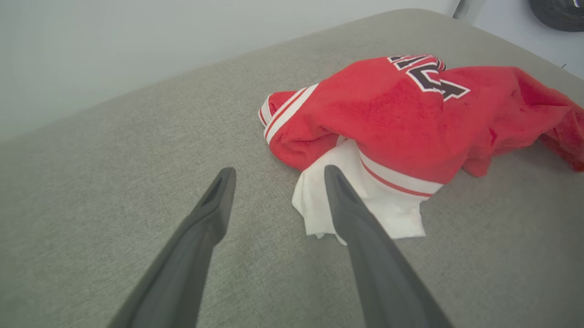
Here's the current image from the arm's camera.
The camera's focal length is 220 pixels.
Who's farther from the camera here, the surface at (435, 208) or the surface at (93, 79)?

The surface at (93, 79)

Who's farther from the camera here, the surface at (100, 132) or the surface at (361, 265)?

The surface at (100, 132)

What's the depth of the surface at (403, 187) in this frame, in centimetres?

16.2 cm

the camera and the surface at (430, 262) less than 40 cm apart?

Yes

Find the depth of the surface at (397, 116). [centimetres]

15.7 cm

